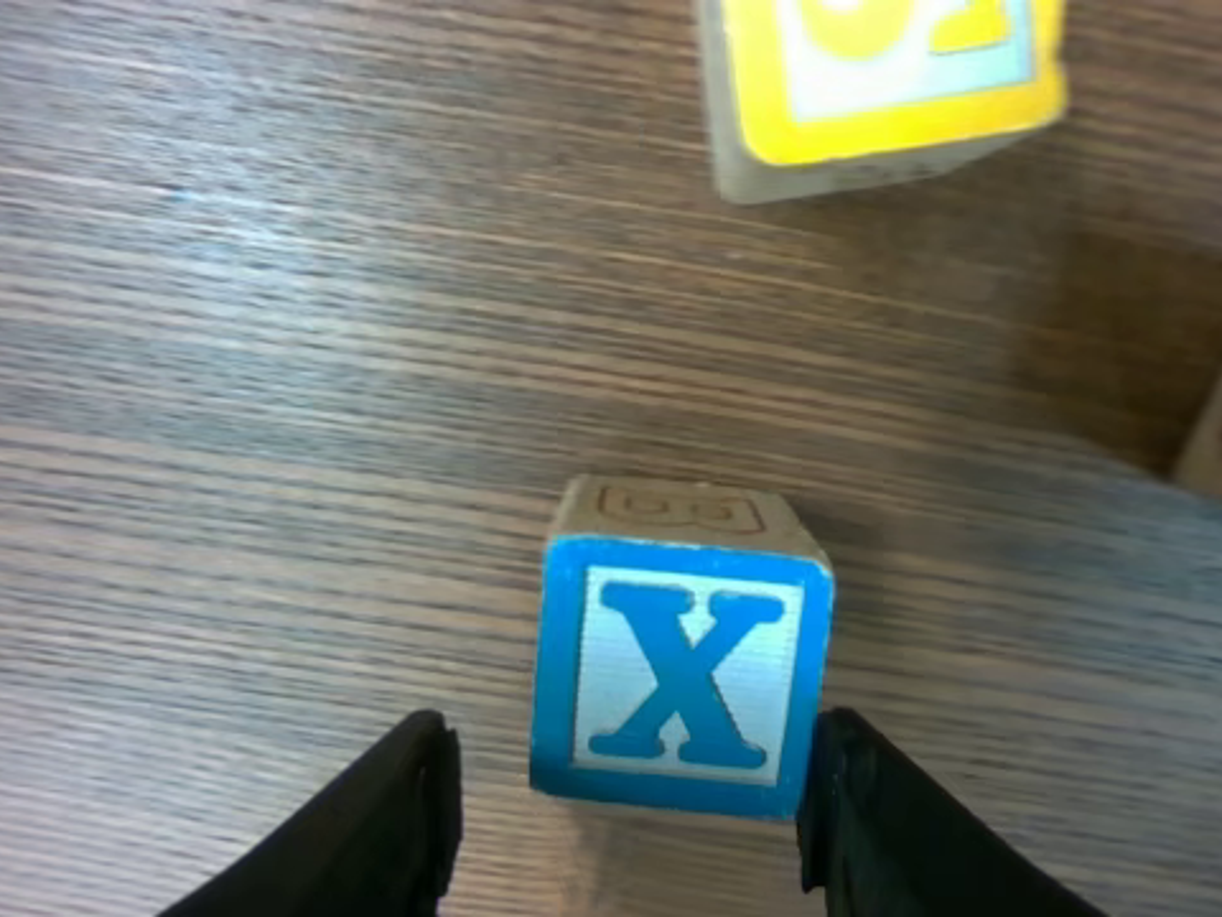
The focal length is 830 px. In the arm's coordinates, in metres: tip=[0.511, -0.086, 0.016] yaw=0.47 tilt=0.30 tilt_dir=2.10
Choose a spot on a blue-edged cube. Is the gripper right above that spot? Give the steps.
Blue-edged cube: at (686, 571)
Spot straight below the gripper: (631, 753)
Gap right in the picture ≈ 0.005 m
Gap up in the picture ≈ 0.025 m
Picture right, in the arm's axes = (cos(yaw), sin(yaw)) = (cos(0.47), sin(0.47)) = (0.892, 0.453)
Picture up, in the arm's axes = (-sin(yaw), cos(yaw)) = (-0.453, 0.892)
Move = gap right × picture right + gap up × picture up = 0.005 × (0.892, 0.453) + 0.025 × (-0.453, 0.892) = (-0.007, 0.025) m
Goal = tip + move = (0.511, -0.086) + (-0.007, 0.025) = (0.504, -0.061) m
Distance to move = √((-0.007)² + 0.025²) = 0.026 m
Lined up (within 0.02 m)? 0.026 ≥ 0.02, so no
